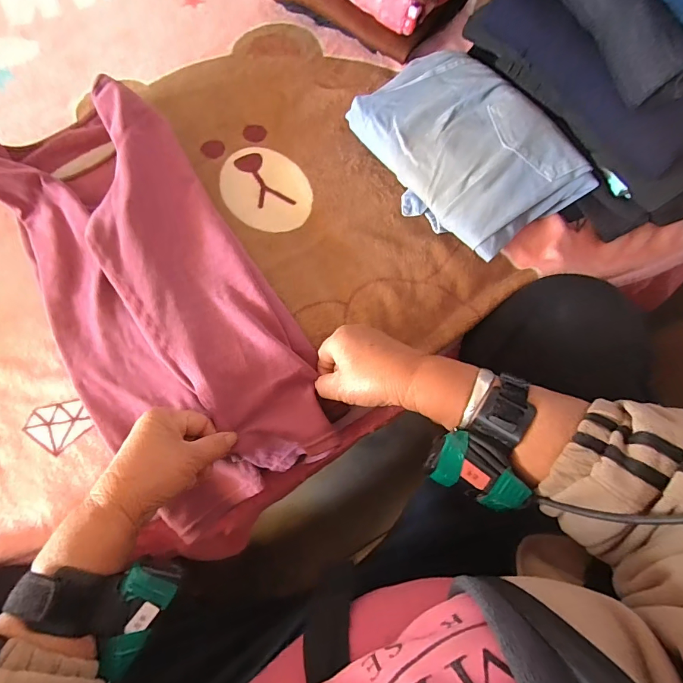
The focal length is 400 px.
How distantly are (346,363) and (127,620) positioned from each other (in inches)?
9.62

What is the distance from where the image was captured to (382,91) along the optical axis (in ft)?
1.595

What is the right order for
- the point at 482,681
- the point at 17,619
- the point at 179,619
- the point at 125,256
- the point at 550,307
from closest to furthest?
the point at 482,681 < the point at 17,619 < the point at 550,307 < the point at 125,256 < the point at 179,619

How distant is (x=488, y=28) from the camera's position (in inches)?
18.03

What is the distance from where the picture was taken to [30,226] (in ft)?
1.567

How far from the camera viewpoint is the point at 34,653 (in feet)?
0.765

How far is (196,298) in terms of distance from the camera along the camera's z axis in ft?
1.335

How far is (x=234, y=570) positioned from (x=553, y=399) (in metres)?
0.618

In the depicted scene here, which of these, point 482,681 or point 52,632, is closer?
point 482,681

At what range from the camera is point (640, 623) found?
0.204 metres

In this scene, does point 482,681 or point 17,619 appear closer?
point 482,681

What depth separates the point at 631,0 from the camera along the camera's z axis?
1.058 feet

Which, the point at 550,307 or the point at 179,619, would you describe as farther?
the point at 179,619

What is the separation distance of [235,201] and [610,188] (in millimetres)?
426

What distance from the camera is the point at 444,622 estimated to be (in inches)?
8.59

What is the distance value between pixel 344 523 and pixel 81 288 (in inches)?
23.16

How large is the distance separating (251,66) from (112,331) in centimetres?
43.0

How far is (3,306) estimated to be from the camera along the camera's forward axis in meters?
0.448

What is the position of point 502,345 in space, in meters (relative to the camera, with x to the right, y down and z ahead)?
(0.153, 0.004, 0.378)

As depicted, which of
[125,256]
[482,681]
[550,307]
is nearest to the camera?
[482,681]

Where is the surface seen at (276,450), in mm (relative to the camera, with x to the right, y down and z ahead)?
(-64, 106, 389)

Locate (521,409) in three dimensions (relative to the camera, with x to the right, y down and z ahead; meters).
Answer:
(0.134, 0.050, 0.298)

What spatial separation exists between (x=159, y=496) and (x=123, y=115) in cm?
44.0
